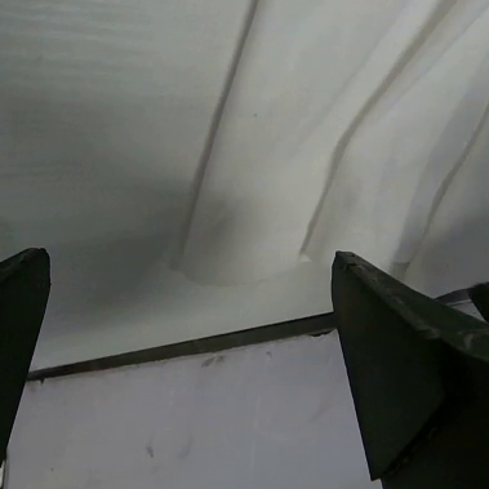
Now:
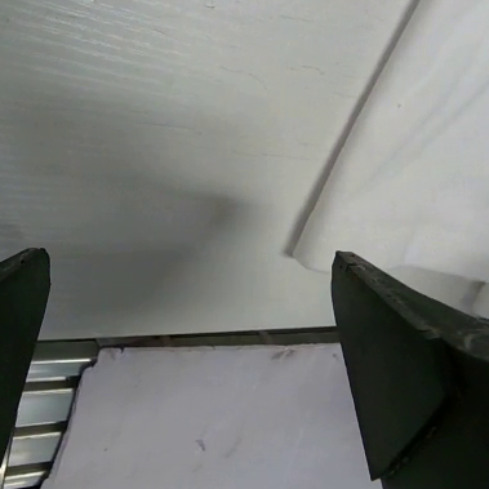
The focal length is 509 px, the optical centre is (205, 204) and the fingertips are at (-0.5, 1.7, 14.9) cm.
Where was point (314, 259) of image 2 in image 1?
[201, 269]
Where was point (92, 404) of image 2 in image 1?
[26, 433]
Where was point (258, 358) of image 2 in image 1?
[188, 367]
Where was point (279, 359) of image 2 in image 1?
[209, 366]
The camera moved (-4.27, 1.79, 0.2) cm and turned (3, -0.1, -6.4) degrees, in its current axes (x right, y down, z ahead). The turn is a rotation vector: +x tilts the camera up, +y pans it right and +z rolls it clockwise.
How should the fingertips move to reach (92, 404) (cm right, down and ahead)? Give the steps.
In image 1: (26, 433)
Lens distortion: small
Corrected for the turn = (26, 433) rotated by (-3, 0.1, 6.4) degrees = (-4, 444)
Disparity in x = -4 - 92 = -96 px
Pixels from centre = -4 - 205 = -209 px
Depth = (focal length * move right - pixels from centre * move ahead) / disparity = (509 * (-4.27) - (-209) * 0.2) / (-96) = (-2173.43 - (-41.8)) / (-96) = -2131.63 / (-96) = 22.2 cm
Right of the camera = (x - centre x) * depth / focal length = (92 - 205) * 22.2 / 509 = -4.9 cm
Down from the camera = (y - centre y) * depth / focal length = (404 - 204) * 22.2 / 509 = 8.7 cm
Offset = (right, down, depth) - fingertips = (-4.9, 8.7, 22.2) - (-0.5, 1.7, 14.9) = (-4.4, 7.0, 7.3) cm
Between the fingers? no
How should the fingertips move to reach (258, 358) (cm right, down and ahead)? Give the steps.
In image 1: (188, 367)
Lens distortion: small
Corrected for the turn = (188, 367) rotated by (-3, 0.1, 6.4) degrees = (169, 394)
Disparity in x = 169 - 258 = -89 px
Pixels from centre = 169 - 205 = -36 px
Depth = (focal length * move right - pixels from centre * move ahead) / disparity = (509 * (-4.27) - (-36) * 0.2) / (-89) = (-2173.43 - (-7.2)) / (-89) = -2166.23 / (-89) = 24.3 cm
Right of the camera = (x - centre x) * depth / focal length = (258 - 205) * 24.3 / 509 = 2.5 cm
Down from the camera = (y - centre y) * depth / focal length = (358 - 204) * 24.3 / 509 = 7.4 cm
Offset = (right, down, depth) - fingertips = (2.5, 7.4, 24.3) - (-0.5, 1.7, 14.9) = (3.0, 5.7, 9.4) cm
Between the fingers? no
